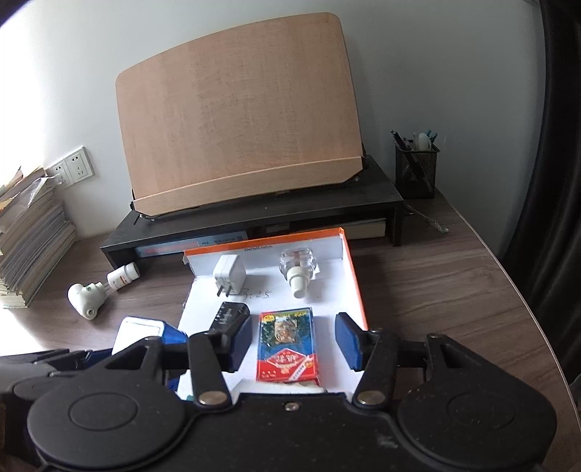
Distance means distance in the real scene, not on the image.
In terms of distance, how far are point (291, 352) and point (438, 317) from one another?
16.9 cm

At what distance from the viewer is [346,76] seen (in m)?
0.325

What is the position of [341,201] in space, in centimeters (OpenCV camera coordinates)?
(6.7, -7.1, 35.4)

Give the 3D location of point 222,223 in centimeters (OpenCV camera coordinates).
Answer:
(-9.6, -4.3, 36.8)

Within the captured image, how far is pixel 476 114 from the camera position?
16.77 inches

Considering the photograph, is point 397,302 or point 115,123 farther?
point 115,123

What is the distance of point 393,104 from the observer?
0.441m

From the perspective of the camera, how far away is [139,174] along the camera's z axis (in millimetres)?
403

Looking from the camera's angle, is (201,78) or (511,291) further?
(201,78)

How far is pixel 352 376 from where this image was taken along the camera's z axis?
239 mm

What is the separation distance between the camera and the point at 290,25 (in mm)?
295

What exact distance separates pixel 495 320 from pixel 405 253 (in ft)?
0.533

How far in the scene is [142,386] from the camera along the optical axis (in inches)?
2.16

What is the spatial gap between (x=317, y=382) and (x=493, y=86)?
0.657 meters

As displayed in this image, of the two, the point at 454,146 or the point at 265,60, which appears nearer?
the point at 265,60

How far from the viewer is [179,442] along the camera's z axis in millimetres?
41

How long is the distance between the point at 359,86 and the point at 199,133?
30.2 centimetres

